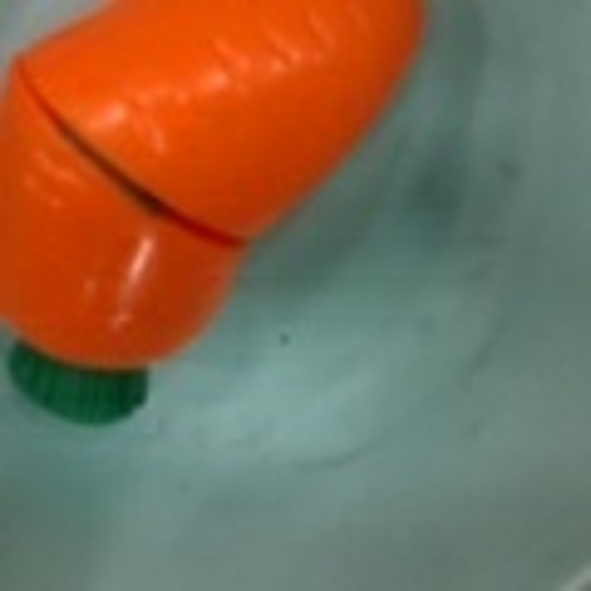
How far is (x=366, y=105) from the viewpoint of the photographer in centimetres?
9.5

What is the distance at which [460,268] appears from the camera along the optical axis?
0.410ft

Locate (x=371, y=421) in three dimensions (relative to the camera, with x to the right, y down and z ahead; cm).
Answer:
(0.9, 1.8, 12.9)

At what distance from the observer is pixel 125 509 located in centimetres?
12.2

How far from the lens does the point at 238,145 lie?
0.086 meters

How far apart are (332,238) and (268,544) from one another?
0.169ft

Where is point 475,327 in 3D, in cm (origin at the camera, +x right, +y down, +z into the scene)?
(2.6, 0.1, 12.4)

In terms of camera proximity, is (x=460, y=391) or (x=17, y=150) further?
(x=460, y=391)

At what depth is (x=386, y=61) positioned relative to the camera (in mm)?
94

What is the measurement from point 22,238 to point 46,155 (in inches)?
0.44

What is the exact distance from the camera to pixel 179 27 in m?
0.084

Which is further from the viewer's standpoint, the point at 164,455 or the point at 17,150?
the point at 164,455

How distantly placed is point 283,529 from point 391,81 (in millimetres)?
71

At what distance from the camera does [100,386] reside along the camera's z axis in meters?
0.108

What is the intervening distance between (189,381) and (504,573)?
0.062 metres

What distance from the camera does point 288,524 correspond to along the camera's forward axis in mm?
122

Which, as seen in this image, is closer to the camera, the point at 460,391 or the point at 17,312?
the point at 17,312

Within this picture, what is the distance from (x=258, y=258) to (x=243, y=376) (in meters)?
0.022

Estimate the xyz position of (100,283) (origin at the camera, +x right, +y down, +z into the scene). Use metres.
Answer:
(-0.026, -0.004, 0.090)

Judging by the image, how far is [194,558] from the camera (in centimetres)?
11.8
